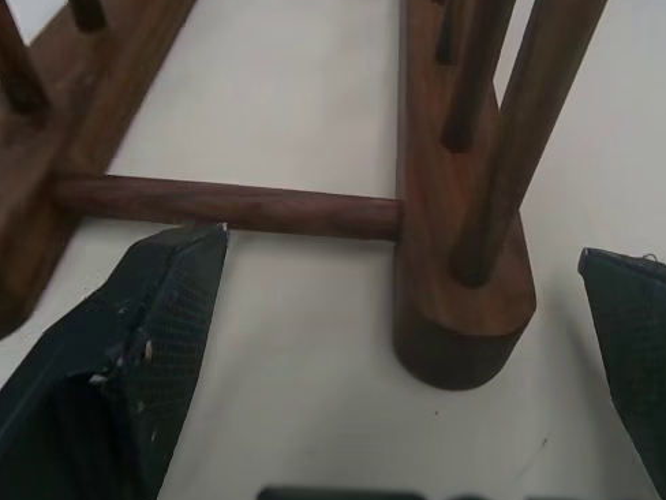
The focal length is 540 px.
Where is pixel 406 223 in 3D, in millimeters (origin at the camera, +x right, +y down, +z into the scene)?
(14, -5, 99)

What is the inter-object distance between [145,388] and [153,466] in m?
0.01

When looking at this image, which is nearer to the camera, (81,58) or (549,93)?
(549,93)

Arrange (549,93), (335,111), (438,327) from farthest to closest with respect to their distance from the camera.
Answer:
(335,111) > (438,327) > (549,93)

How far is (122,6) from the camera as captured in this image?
0.15 meters

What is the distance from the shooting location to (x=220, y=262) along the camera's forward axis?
9.5 cm

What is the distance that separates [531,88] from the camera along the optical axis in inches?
2.48

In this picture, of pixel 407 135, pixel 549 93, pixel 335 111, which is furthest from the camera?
pixel 335 111

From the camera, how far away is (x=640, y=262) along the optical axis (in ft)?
0.27

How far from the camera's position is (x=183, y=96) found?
0.16 meters

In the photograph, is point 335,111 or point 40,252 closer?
point 40,252

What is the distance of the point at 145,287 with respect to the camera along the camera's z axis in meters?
0.07

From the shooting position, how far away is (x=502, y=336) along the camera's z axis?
0.09 metres

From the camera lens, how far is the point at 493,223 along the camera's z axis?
78 millimetres

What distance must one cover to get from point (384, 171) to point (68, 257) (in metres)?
0.07

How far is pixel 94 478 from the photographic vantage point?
0.222 feet

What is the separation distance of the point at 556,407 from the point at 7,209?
109mm

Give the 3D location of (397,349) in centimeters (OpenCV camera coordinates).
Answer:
(1.2, 1.9, 10.2)

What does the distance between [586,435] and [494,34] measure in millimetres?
73

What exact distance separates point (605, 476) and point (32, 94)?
137 millimetres

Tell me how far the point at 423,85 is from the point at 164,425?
0.09 metres

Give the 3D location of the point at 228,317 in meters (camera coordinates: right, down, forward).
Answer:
(-0.021, 0.013, 0.110)
